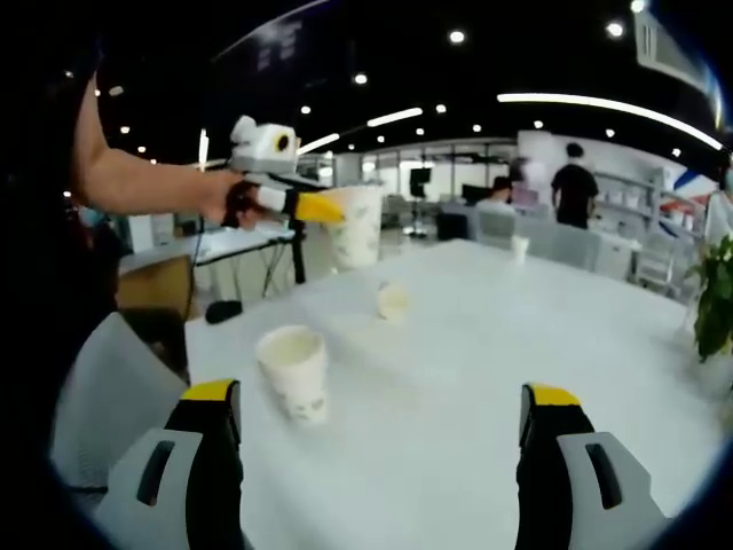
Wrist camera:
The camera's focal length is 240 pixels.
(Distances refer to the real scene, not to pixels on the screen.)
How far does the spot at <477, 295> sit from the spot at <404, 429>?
The direct distance between the spot at <404, 429> and the spot at <477, 295> works out to 0.42 meters.
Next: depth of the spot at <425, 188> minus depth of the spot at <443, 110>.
Seen from the camera, the spot at <425, 188> lies further off than the spot at <443, 110> by about 1.08 meters.
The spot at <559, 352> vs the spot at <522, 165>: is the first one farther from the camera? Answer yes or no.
no
